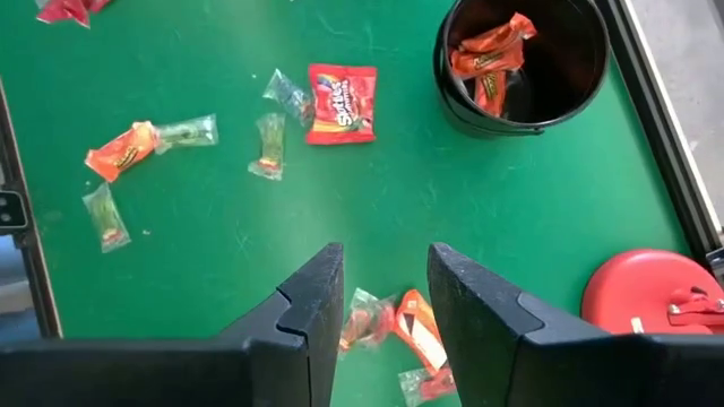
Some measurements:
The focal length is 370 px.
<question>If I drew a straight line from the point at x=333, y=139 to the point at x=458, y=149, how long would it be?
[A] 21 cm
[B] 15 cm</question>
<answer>B</answer>
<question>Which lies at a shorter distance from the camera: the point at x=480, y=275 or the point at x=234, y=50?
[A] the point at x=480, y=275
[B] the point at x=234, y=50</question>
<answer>A</answer>
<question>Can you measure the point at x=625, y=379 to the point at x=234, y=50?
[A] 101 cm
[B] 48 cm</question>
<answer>B</answer>
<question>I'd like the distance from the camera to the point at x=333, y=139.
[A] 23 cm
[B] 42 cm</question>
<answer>B</answer>
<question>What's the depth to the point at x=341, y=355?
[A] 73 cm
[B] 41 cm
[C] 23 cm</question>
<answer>B</answer>
